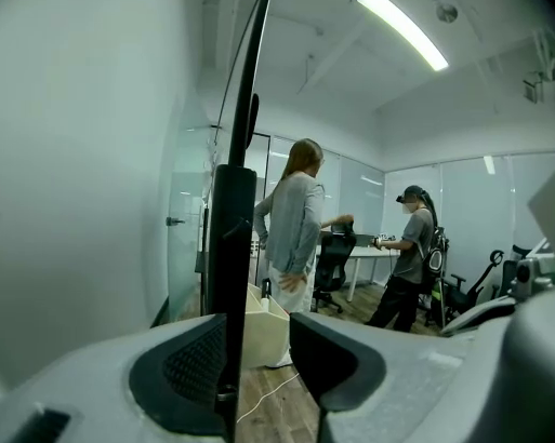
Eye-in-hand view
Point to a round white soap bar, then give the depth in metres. This image doesn't seem to have a round white soap bar in it.
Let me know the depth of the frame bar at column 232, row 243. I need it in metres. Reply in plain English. I'd estimate 0.14 meters.
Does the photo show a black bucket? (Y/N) N.
